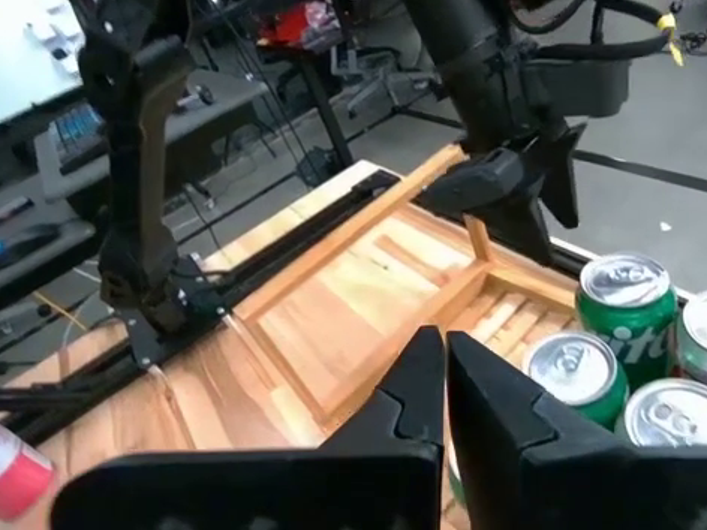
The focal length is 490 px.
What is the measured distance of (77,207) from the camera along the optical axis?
3.088 feet

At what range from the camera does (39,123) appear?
2.707 meters

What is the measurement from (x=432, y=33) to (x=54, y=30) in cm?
289.4

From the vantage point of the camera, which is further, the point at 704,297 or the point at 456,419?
the point at 704,297

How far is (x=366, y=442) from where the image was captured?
5.9 cm

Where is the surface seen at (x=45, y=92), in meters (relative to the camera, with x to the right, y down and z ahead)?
(-1.566, -0.887, 2.656)

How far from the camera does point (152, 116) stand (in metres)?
0.430

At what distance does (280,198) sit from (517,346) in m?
2.463

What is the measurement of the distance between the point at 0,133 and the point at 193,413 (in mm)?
2776

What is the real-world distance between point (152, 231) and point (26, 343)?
8.314 ft

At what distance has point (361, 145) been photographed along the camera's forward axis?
3.023 meters

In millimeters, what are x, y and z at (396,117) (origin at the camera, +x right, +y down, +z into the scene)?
(286, -966, 3167)

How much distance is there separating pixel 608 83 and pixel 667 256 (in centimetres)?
151.5

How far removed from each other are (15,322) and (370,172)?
2.744m

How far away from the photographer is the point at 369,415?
0.217 ft

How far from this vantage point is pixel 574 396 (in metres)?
0.245

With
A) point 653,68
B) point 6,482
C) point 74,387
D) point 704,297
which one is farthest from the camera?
point 653,68

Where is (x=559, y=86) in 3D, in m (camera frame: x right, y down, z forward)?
(0.126, -0.110, 0.284)

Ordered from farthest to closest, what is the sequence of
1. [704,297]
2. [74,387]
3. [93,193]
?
[93,193]
[74,387]
[704,297]

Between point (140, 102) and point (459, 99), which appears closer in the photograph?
point (459, 99)

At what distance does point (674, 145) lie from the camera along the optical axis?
1.903m

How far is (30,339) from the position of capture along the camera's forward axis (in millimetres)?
2621

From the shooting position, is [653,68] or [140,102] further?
[653,68]
